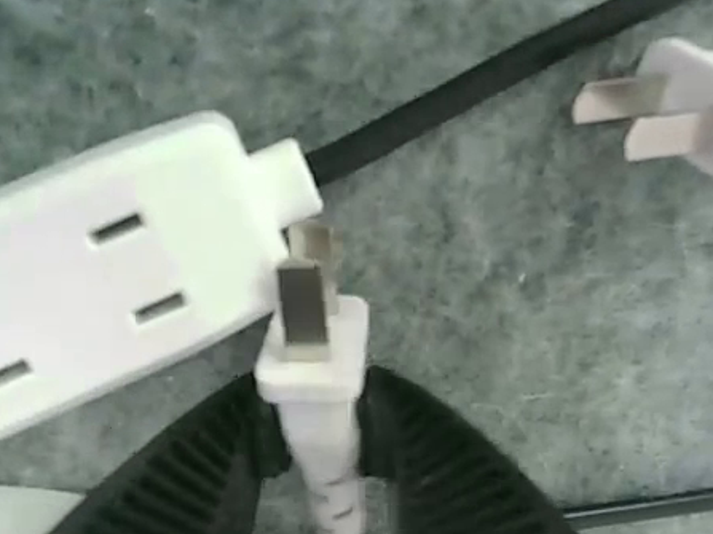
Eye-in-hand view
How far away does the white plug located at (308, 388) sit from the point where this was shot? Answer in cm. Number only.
10.4
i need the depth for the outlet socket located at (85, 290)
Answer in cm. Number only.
9.8
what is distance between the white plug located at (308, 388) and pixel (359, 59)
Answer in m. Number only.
0.051
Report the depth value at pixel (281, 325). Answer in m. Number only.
0.107
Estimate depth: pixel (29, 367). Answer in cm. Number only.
10.3
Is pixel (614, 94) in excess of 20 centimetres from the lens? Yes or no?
no
